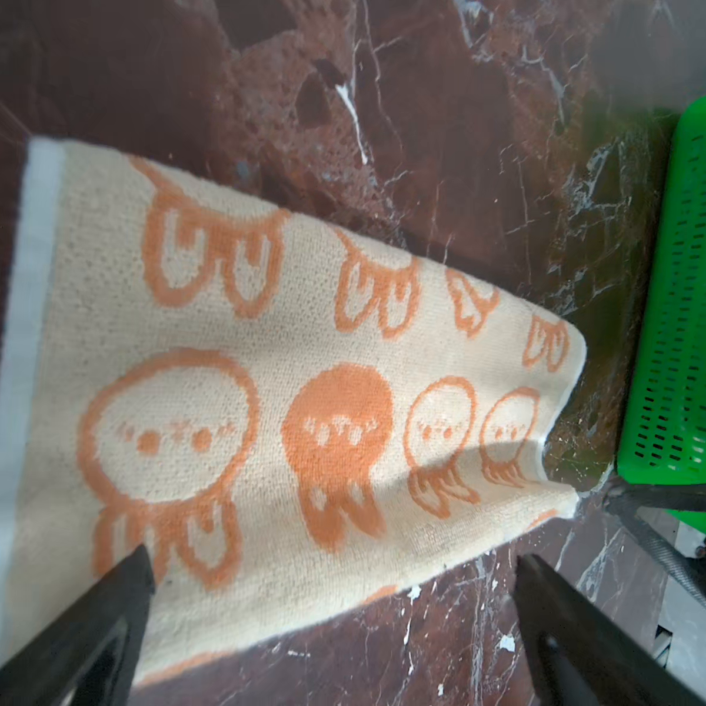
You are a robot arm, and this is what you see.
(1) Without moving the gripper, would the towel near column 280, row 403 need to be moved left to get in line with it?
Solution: No
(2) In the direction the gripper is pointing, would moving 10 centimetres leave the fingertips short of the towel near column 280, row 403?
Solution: No
